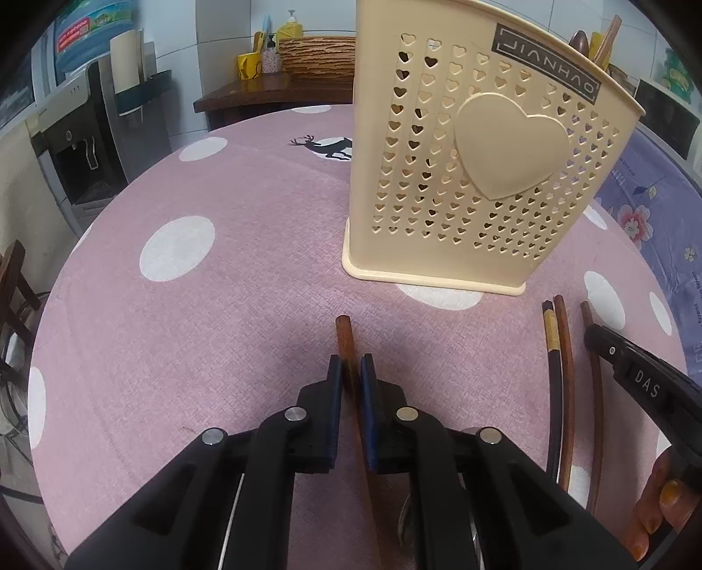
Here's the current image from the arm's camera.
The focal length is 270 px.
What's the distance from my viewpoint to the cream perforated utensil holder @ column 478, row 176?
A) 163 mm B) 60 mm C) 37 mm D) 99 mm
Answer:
D
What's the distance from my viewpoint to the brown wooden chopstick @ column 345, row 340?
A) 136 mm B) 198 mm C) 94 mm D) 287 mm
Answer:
A
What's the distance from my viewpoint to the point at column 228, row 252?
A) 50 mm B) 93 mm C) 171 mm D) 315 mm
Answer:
C
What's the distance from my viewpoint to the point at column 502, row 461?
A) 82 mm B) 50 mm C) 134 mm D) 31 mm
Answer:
B
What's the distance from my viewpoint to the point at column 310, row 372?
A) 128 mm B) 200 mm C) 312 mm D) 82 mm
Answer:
A
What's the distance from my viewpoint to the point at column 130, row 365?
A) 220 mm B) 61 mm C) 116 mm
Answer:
C
